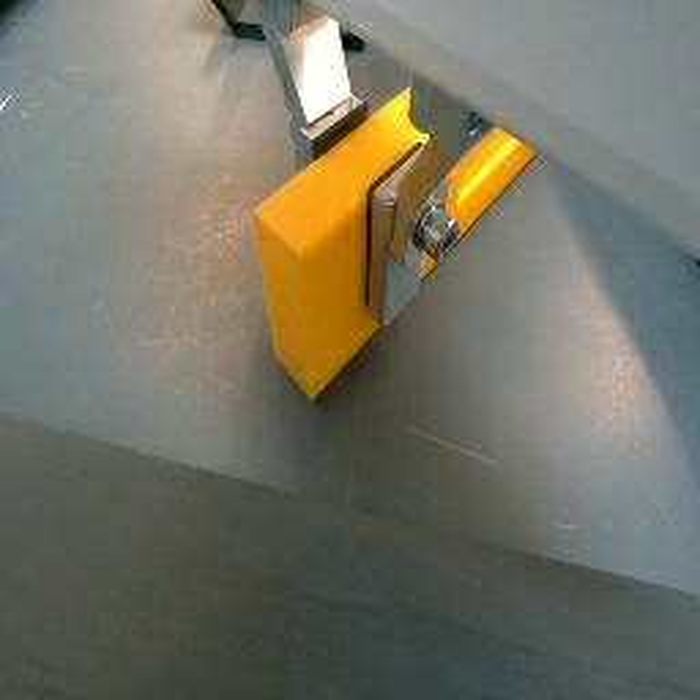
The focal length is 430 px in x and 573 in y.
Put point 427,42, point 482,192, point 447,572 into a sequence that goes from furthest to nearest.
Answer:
point 482,192, point 447,572, point 427,42

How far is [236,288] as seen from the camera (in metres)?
0.168

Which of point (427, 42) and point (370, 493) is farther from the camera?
point (370, 493)

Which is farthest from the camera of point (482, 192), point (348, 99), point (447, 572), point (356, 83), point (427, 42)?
point (356, 83)

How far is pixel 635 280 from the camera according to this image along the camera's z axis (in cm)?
17.0

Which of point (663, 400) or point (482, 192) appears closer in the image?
point (663, 400)

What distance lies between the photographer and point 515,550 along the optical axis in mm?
114

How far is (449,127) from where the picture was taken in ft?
0.320

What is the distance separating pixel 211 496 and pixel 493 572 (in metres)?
0.077

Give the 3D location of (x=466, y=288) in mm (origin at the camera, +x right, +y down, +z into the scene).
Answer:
(49, -18, 168)

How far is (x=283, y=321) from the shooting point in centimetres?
13.1

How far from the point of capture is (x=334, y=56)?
126 millimetres

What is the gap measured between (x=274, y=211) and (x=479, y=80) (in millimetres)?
60

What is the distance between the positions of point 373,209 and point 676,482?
11.5 centimetres

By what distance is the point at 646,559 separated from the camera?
0.123m

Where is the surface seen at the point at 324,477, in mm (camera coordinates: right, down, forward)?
(-6, 30, 134)

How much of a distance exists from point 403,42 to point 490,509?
10.1 centimetres

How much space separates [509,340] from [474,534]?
5.8 centimetres

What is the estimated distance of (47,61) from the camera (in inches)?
9.60

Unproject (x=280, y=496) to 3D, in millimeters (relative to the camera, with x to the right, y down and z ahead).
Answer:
(-17, 31, 119)

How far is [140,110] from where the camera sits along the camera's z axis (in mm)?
222

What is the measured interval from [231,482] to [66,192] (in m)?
0.146

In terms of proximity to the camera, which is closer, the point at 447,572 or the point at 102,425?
the point at 447,572
